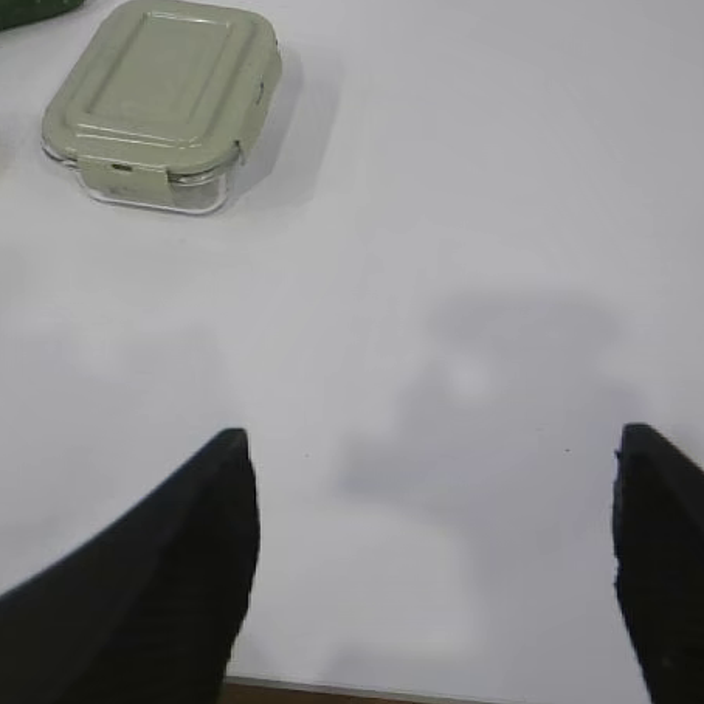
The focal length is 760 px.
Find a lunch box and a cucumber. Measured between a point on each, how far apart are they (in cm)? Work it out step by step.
Lunch box: pixel (168, 98), depth ≈ 40.9 cm
Cucumber: pixel (10, 2), depth ≈ 50.6 cm
Difference across the image ≈ 16.6 cm
Depth difference = 50.6 - 40.9 = 9.7 cm
Total distance = sqrt(difference across the image^2 + depth difference^2) = sqrt(16.6^2 + 9.7^2) = 19.2 cm
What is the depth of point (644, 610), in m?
0.105
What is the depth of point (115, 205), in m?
0.437
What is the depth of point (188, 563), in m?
0.089
